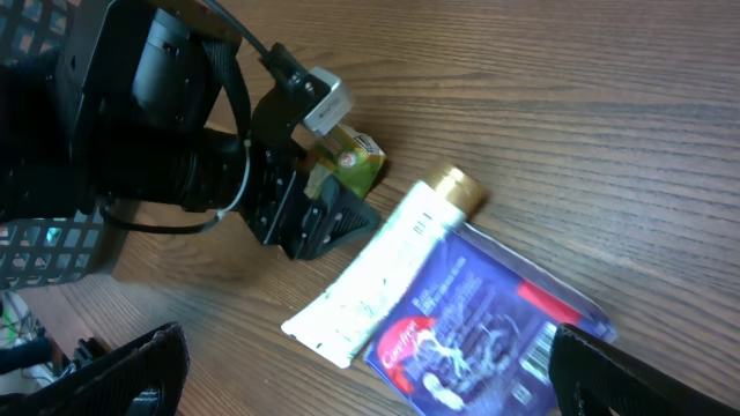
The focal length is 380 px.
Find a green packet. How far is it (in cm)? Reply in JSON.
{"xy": [348, 154], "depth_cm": 32.9}
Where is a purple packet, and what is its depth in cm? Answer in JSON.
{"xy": [458, 351], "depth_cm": 25.2}
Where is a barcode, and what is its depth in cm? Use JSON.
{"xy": [535, 359], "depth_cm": 23.1}
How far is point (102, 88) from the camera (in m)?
0.182
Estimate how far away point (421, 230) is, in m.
0.296
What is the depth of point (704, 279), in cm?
24.4
